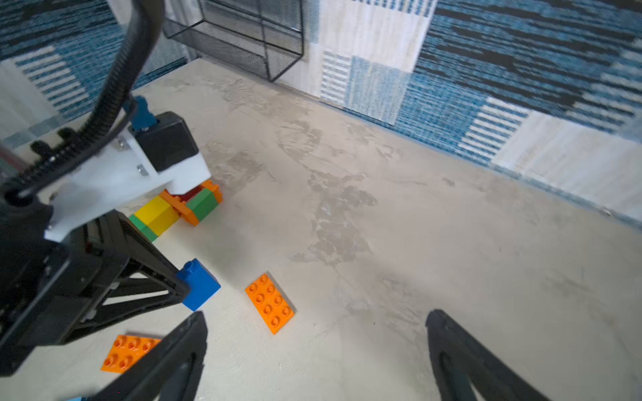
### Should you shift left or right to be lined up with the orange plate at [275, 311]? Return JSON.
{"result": "left"}

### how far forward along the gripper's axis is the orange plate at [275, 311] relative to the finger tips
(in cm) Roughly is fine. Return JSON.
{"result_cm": 13}

